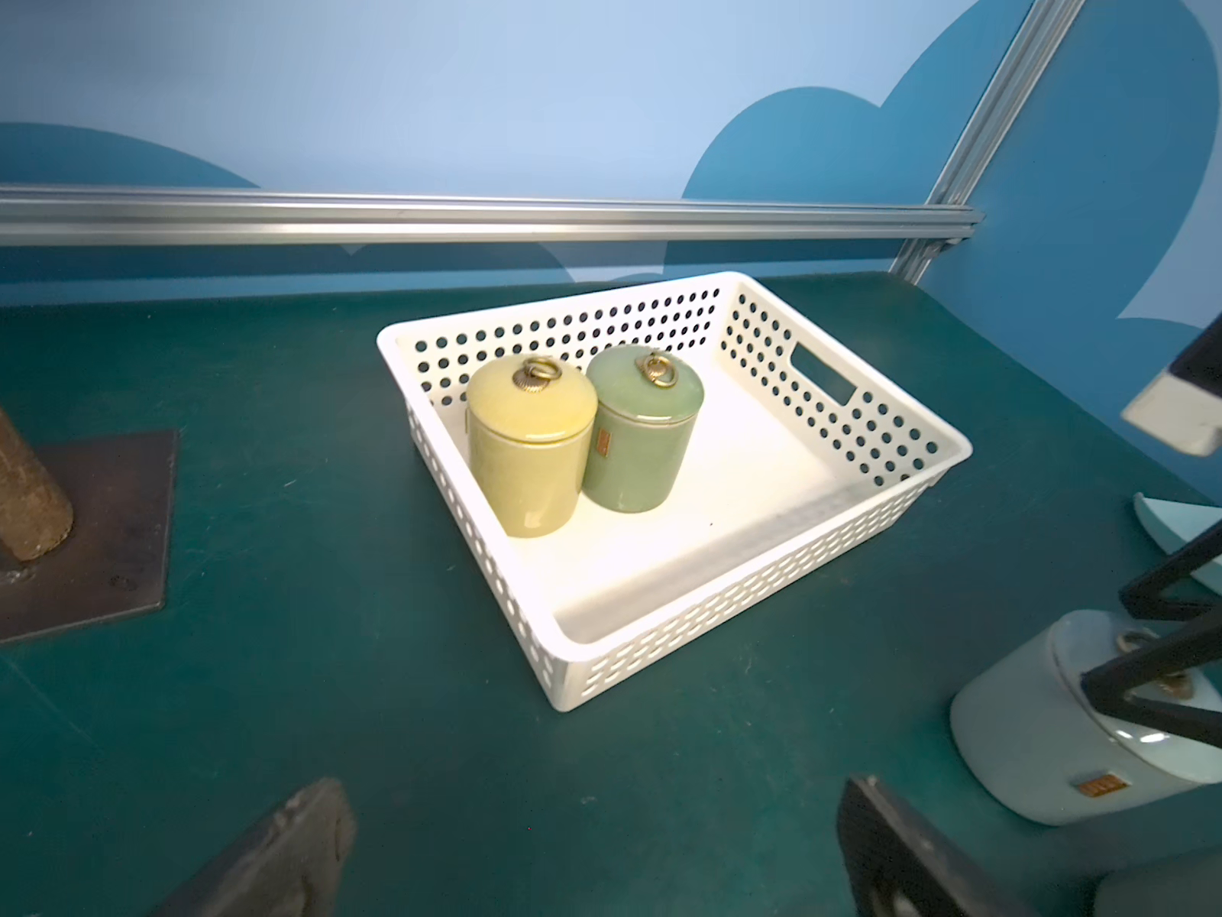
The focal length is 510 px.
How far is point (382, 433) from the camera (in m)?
0.378
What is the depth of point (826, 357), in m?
0.416
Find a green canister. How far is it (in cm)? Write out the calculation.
Pixel: (648, 387)
Edge pixels: (641, 510), (646, 346)
Size in the image = √((646 − 641)² + (510 − 346)²) = 164 px
True size ≈ 10.4 cm
Depth = focal length × true size ÷ size in the image = 510 × 10.4 ÷ 164 = 32.3 cm
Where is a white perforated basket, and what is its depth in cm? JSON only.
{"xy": [806, 469], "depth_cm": 42.5}
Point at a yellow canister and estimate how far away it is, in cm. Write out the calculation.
Pixel: (531, 399)
Edge pixels: (531, 355), (531, 536)
Size in the image = 536 − 355 = 181 px
True size ≈ 10.7 cm
Depth = focal length × true size ÷ size in the image = 510 × 10.7 ÷ 181 = 30.1 cm
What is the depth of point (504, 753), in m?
0.256
